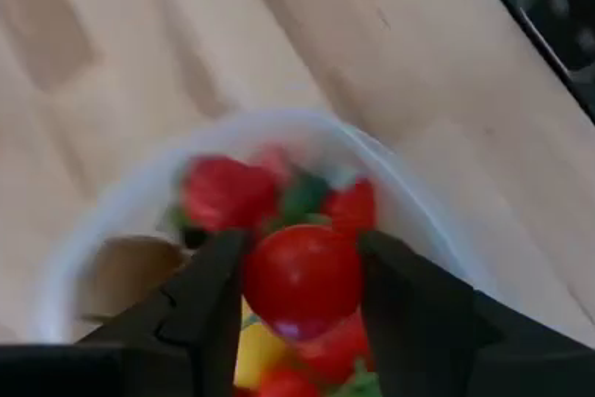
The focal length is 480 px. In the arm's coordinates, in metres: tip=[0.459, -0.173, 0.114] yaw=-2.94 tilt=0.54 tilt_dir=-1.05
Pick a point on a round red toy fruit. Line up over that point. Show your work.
Round red toy fruit: pixel (301, 277)
Spot straight below the gripper: (309, 253)
Offset right in the picture ≈ 0.000 m
Offset up in the picture ≈ -0.004 m
Picture right, in the arm's axes = (cos(yaw), sin(yaw)) = (cos(-2.94), sin(-2.94)) = (-0.980, -0.200)
Picture up, in the arm's axes = (-sin(yaw), cos(yaw)) = (0.200, -0.980)
Move = offset right × picture right + offset up × picture up = 0.000 × (-0.980, -0.200) + (-0.004) × (0.200, -0.980) = (-0.001, 0.004) m
Target = tip + move = (0.459, -0.173) + (-0.001, 0.004) = (0.458, -0.169) m
Distance to move = √((-0.001)² + 0.004²) = 0.004 m
Lined up to begin with (within 0.02 m)? 0.004 < 0.02, so yes
